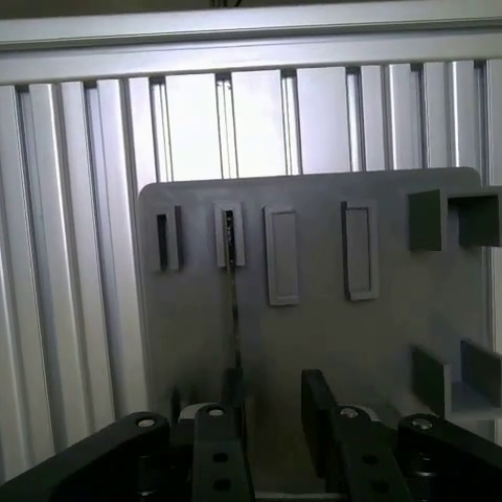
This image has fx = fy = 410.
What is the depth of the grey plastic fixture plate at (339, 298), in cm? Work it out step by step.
Real size ~ 21.3 cm
Opposite edges: (144, 341), (484, 323)
Size in the image = sqrt((484 - 144)**2 + (341 - 323)**2) = 340 px
Depth = focal length * real size / size in the image = 410 * 21.3 / 340 = 25.7 cm
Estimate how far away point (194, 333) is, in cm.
24.8
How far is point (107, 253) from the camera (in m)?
0.254
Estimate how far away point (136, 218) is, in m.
0.250
